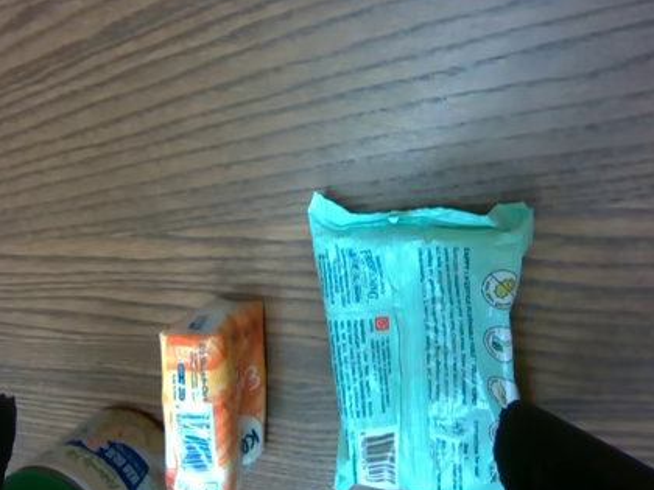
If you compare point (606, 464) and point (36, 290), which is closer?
point (606, 464)

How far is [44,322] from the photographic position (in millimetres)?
262

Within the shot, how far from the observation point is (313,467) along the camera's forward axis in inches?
9.30

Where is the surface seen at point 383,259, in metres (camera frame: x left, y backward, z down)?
(-0.019, -0.184, 0.005)

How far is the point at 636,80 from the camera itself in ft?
0.599

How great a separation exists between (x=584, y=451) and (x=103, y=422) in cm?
22.8

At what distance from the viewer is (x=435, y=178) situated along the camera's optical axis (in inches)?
7.97

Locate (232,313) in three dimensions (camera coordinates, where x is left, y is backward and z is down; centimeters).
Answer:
(4.0, -20.8, 2.9)

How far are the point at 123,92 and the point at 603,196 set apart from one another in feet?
0.666

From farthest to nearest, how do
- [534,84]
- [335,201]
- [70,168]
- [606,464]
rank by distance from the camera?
[70,168] > [335,201] > [534,84] > [606,464]

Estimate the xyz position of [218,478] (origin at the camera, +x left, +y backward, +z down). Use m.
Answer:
(0.042, -0.191, 0.090)

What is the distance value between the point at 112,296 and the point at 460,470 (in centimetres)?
17.6

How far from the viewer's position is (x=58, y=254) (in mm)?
252

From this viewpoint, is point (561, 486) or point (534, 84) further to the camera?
point (534, 84)

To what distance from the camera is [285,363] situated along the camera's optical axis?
0.757 feet

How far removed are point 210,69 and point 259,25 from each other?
2.8cm

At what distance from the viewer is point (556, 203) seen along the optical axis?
19.4 centimetres

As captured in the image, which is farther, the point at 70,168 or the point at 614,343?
the point at 70,168

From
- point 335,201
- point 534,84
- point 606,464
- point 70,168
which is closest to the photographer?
point 606,464

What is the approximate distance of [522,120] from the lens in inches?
7.57

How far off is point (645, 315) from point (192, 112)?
194mm

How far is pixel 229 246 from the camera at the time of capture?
22.8 centimetres

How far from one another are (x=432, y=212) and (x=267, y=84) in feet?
0.285
